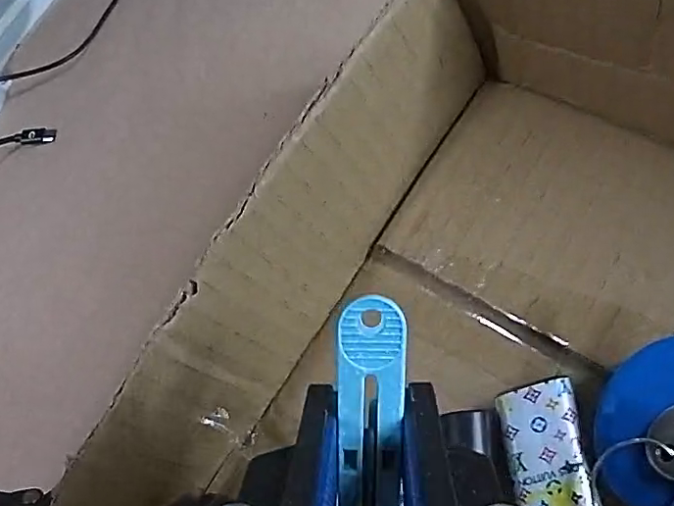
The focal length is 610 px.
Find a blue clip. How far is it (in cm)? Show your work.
Pixel: (367, 501)
Edge pixels: (339, 425), (402, 425)
Size in the image = 402 - 339 = 63 px
Physical size ≈ 1.1 cm
Distance = focal length * physical size / size in the image = 610 * 1.1 / 63 = 10.7 cm
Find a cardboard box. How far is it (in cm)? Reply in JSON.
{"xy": [569, 165], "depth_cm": 19.4}
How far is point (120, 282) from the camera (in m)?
0.260
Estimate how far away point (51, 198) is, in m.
0.309
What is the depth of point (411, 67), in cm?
19.0
